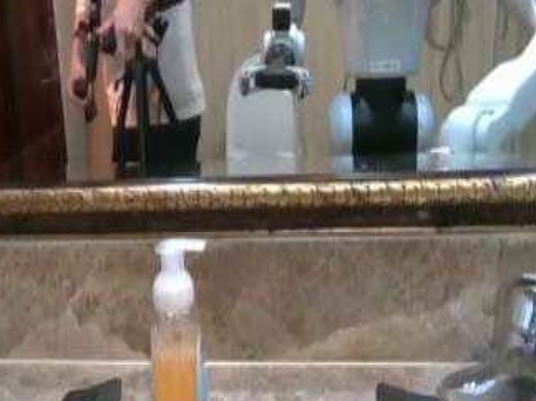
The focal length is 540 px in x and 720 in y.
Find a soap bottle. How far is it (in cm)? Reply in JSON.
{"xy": [180, 393], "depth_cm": 51.6}
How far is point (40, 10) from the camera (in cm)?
183.3
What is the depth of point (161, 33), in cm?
148.3
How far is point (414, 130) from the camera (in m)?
1.244
